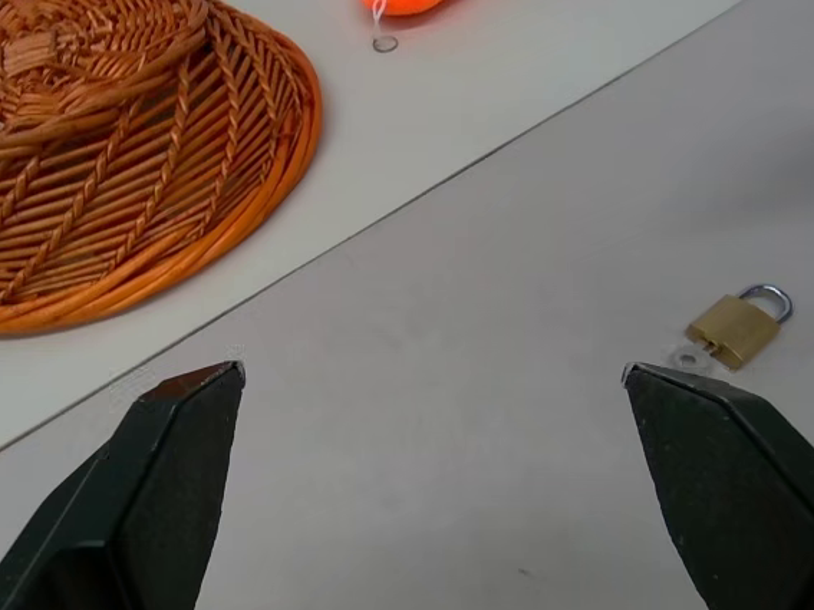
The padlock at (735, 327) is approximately 2.4 centimetres in width.
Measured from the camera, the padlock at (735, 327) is 21.8 centimetres away.
